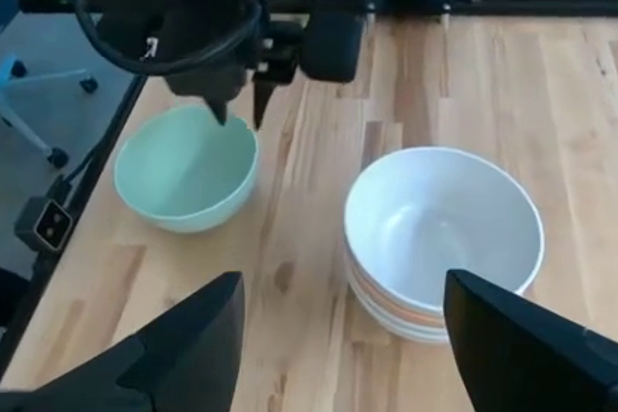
(1) Compared with the mint green bowl at (x=186, y=162), is the white bowl at (x=442, y=216) on the right or the left in the picture?
Solution: Right.
(2) Is the mint green bowl at (x=186, y=162) too wide for fingers limited to a 70 mm opening? Return a boolean.
Solution: True
